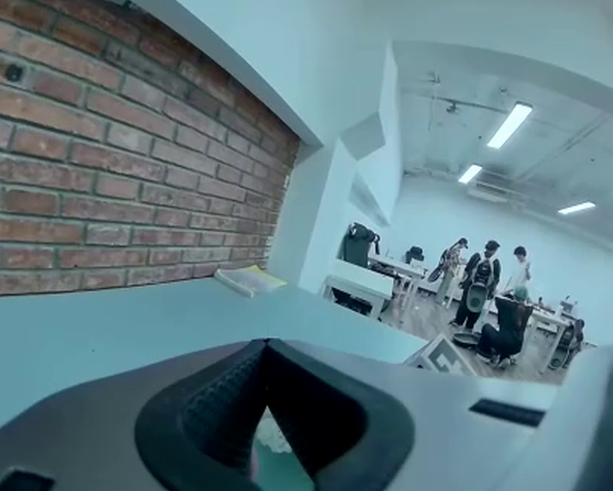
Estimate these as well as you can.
3D dist pixel x=454, y=146 to pixel x=469, y=185 = 1.798 meters.
estimated depth of pixel x=140, y=109 = 0.388 meters.
pixel x=226, y=150 camera distance = 0.683 meters.
pixel x=454, y=146 z distance from camera = 3.762 meters.
depth at pixel x=403, y=214 = 5.505 meters.
depth at pixel x=136, y=131 = 0.402 meters.
